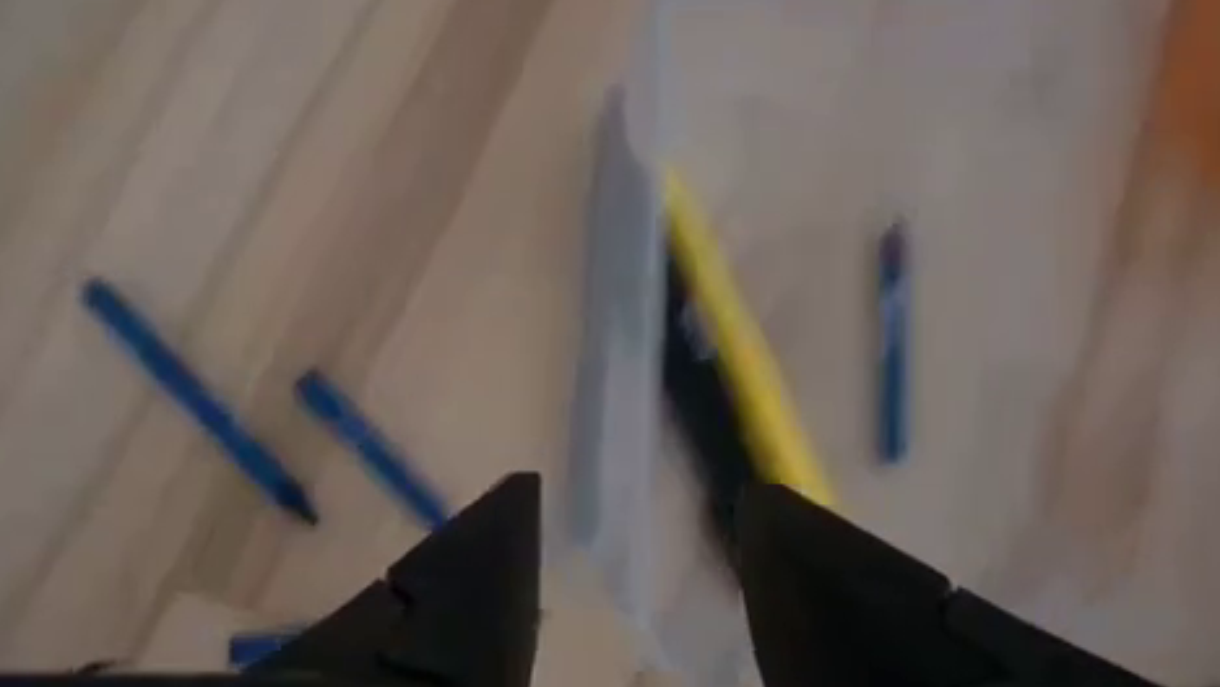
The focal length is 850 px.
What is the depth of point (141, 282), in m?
0.23
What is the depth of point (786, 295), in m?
0.30
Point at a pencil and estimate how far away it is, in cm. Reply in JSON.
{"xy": [256, 461], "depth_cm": 23.5}
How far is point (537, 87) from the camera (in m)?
0.28
